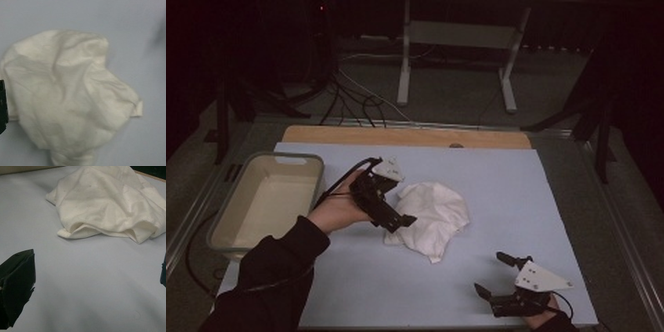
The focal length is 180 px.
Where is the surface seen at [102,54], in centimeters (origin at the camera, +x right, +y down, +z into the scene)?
(2.9, -4.4, 27.9)

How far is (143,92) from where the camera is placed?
11.03 inches

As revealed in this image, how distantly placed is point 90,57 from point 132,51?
88 mm

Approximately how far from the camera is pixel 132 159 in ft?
0.78

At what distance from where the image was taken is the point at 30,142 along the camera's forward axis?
242mm

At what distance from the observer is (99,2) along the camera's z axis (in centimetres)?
35.6

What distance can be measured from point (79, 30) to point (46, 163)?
223 millimetres

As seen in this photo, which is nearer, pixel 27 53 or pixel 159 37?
pixel 27 53

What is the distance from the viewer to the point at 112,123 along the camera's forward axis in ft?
0.81

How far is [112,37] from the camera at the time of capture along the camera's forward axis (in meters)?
0.32

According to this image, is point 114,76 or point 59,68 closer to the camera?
point 59,68

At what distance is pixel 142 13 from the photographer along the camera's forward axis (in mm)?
348

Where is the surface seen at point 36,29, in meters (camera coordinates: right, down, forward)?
(-0.084, -0.096, 0.322)

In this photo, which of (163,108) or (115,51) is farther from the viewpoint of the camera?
(115,51)

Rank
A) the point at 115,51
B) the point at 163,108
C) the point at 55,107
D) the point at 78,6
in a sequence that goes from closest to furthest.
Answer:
the point at 55,107 → the point at 163,108 → the point at 115,51 → the point at 78,6

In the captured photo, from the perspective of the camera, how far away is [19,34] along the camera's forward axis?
315mm

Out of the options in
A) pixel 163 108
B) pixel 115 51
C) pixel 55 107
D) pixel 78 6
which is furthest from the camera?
pixel 78 6

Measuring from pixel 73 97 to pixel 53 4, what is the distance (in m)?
0.21

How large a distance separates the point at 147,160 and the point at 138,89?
0.331 ft

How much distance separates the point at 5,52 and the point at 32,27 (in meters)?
0.07

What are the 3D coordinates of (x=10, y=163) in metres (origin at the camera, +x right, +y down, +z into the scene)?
(-0.093, 0.103, 0.230)

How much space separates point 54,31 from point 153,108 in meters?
0.20

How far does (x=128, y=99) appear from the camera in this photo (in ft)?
0.88
